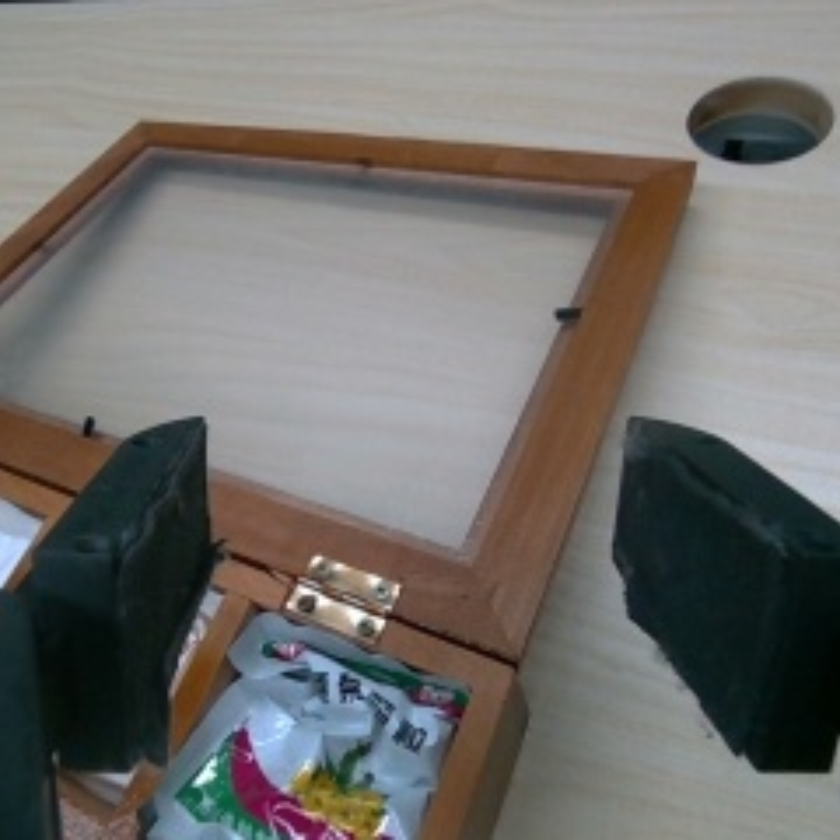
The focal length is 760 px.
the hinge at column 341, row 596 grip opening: 1.5 cm
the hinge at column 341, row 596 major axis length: 2.2 cm
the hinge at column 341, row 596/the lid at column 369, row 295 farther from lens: the lid
